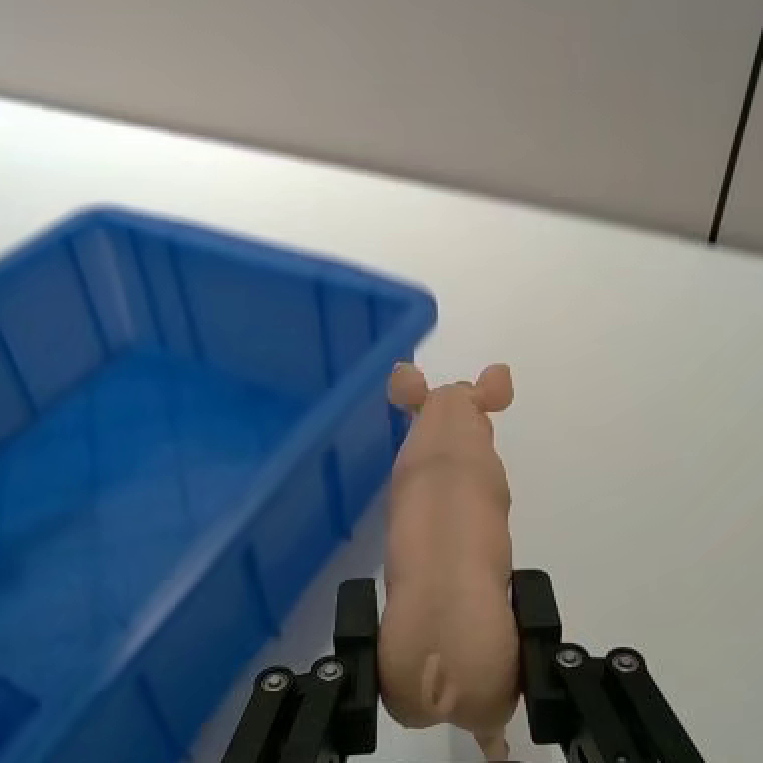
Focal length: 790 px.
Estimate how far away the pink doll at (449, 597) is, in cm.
17.7
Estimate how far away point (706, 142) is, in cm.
43.7
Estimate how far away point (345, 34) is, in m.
0.493
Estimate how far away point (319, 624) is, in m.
0.272
